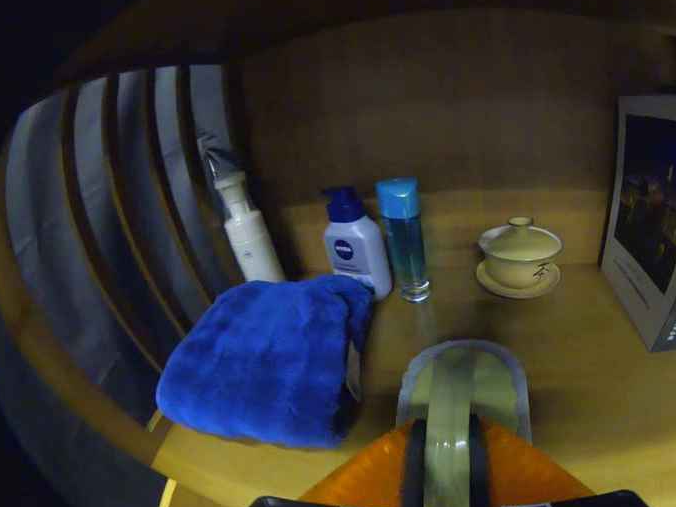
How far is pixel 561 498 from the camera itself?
45 millimetres

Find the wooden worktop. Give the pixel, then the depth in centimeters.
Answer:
(597, 391), 16.1 centimeters

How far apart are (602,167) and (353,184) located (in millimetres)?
288

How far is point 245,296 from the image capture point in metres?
0.314

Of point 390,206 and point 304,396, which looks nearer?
point 304,396

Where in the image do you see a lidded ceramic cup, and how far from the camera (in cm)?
(519,256), 26.2 cm

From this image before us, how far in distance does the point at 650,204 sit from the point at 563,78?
0.584 feet

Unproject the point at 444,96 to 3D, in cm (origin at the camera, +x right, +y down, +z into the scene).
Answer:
(9.4, -19.3, 29.6)

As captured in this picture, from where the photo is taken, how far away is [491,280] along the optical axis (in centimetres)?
30.8

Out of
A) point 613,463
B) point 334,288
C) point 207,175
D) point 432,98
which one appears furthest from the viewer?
point 207,175

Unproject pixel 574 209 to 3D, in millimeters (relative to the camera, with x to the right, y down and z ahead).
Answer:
(258, -67, 297)

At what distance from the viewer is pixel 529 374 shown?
0.202 metres

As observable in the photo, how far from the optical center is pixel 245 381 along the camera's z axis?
0.671 ft

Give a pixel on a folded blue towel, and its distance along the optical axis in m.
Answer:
[262,359], 0.223 m

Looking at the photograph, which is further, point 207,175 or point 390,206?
point 207,175

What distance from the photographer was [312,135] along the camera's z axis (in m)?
0.370

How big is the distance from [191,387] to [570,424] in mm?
274

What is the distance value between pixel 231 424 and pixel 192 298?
0.167 m

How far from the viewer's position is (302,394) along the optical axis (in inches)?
7.27

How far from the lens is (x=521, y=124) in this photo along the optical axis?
0.279 metres
